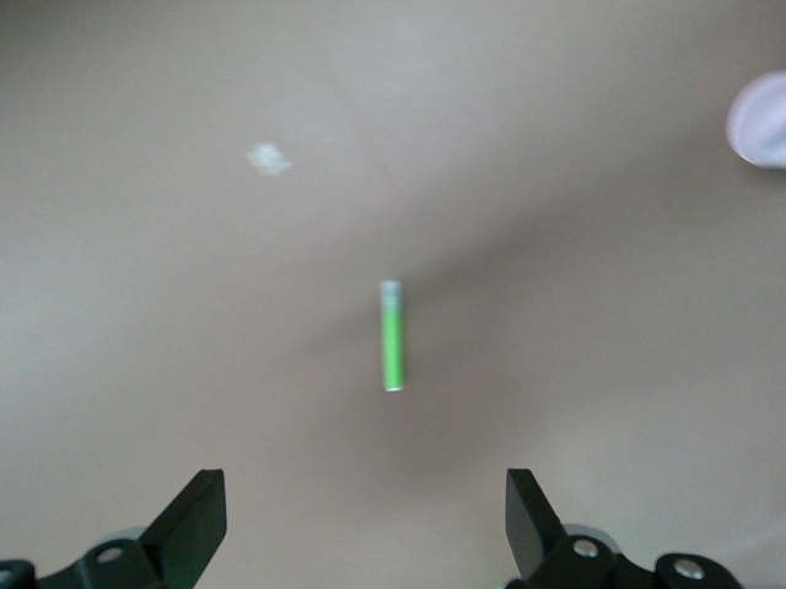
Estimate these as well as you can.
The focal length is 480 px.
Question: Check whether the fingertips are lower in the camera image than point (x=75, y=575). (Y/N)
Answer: N.

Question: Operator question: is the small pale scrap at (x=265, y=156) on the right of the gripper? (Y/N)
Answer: N.

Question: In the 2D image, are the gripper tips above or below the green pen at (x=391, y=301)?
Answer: Below.

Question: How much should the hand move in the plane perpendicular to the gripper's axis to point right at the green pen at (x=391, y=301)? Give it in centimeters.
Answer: 0.4 centimeters to the right and 3.0 centimeters up.

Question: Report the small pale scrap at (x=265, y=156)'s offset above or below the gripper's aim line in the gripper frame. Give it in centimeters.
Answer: 17.8 centimeters up.

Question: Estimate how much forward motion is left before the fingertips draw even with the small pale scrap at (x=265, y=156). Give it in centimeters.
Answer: 32.9 centimeters.

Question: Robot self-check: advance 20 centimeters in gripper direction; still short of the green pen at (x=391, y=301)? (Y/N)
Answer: Y.

